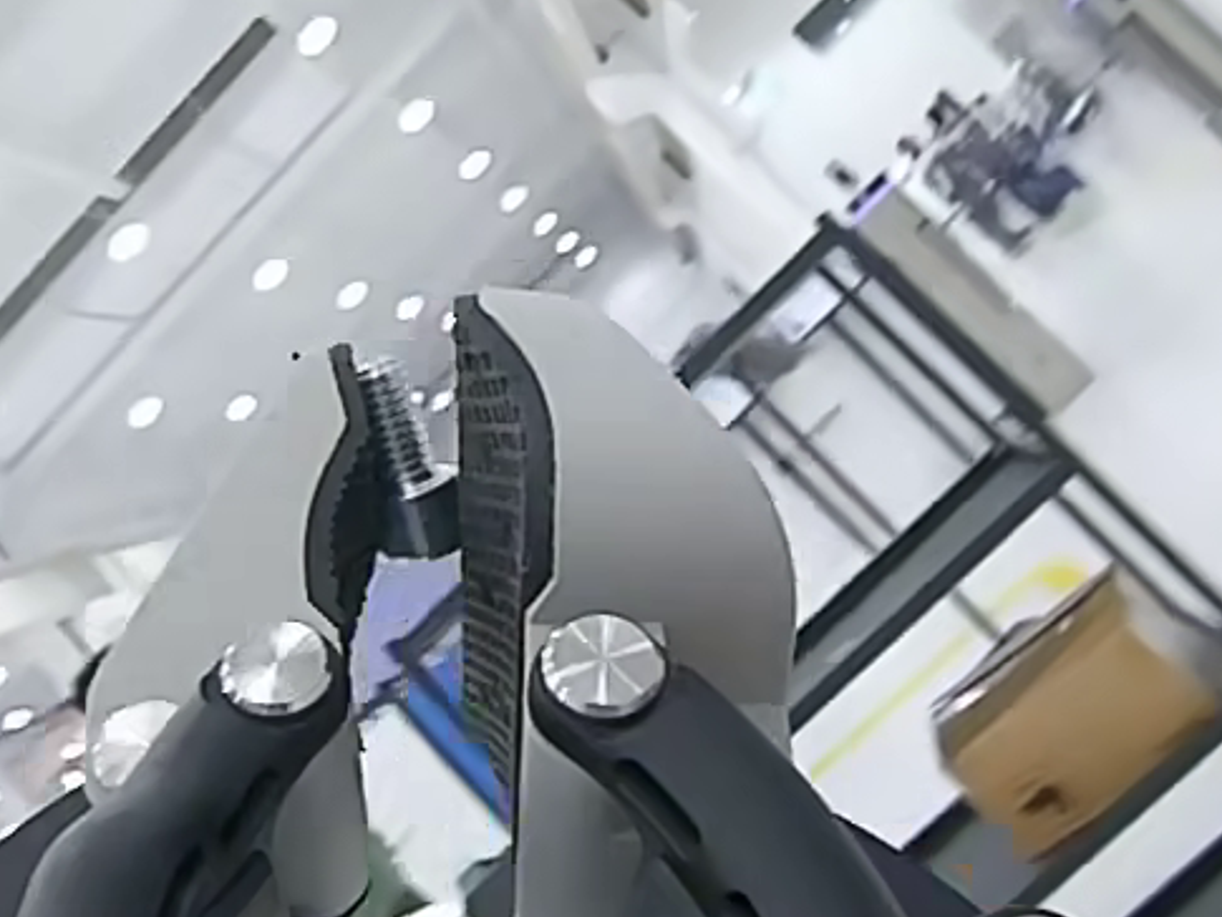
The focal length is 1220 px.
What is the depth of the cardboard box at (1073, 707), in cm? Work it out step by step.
Actual size ≈ 26.9 cm
Opposite edges: (968, 800), (1150, 640)
Size in the image = √((1150 - 968)² + (800 - 640)²) = 242 px
Distance = focal length · actual size / size in the image = 1220 · 26.9 / 242 = 135.6 cm
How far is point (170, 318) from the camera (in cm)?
500.9
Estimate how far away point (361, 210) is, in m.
5.230
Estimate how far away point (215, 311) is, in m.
5.176
